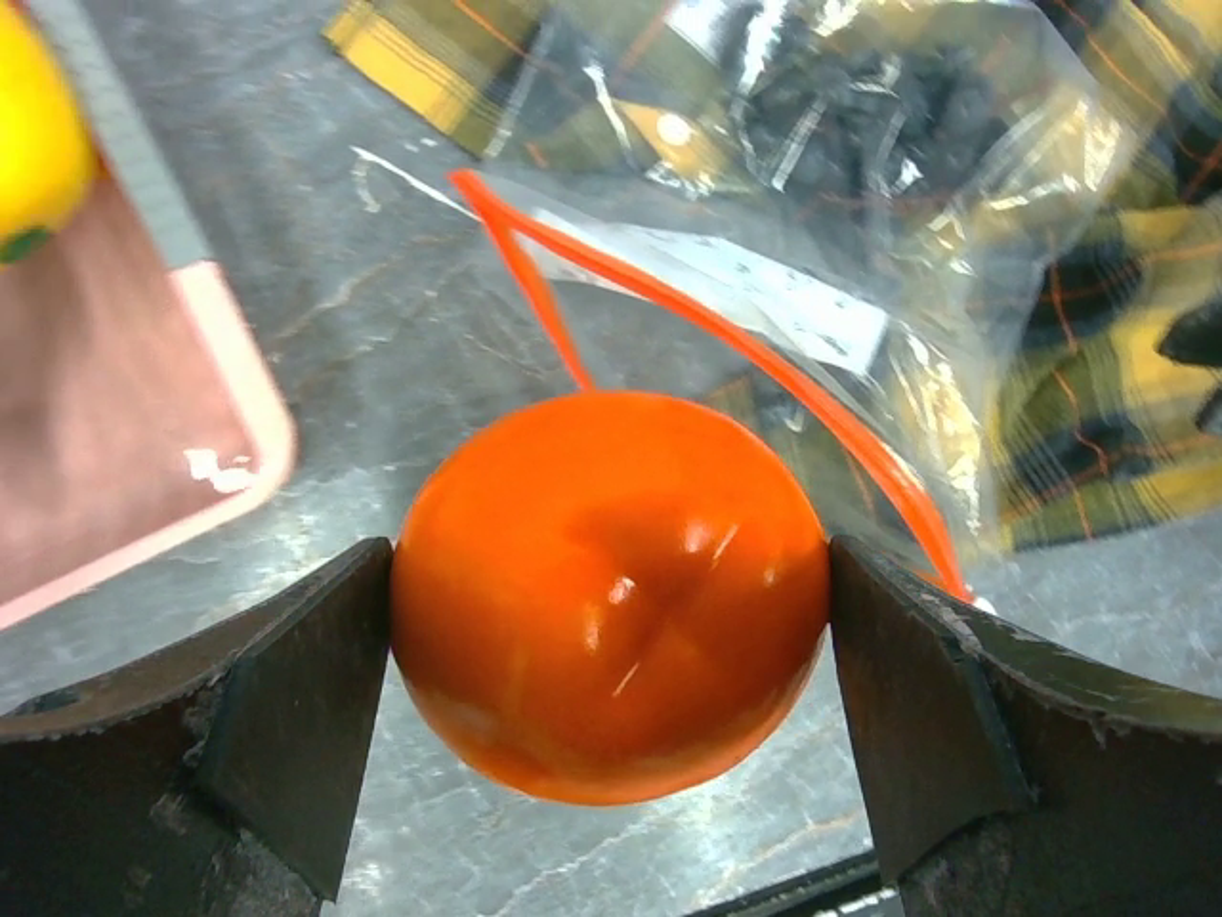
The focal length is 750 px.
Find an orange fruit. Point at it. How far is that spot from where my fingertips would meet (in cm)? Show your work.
Where the fingertips would meet: at (610, 553), depth ~ 14.9 cm
Orange fruit: at (611, 631), depth ~ 11.6 cm
Ahead = object depth - fingertip depth = 11.6 - 14.9 = -3.3 cm
Right of the fingertips ~ 0.1 cm
Down from the fingertips ~ 0.8 cm
Straight-line distance = sqrt(ahead**2 + right**2 + down**2) = sqrt((-3.3)**2 + 0.1**2 + 0.8**2) = 3.4 cm
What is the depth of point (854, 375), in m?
0.26
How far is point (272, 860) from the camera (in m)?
0.09
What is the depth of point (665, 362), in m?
0.31
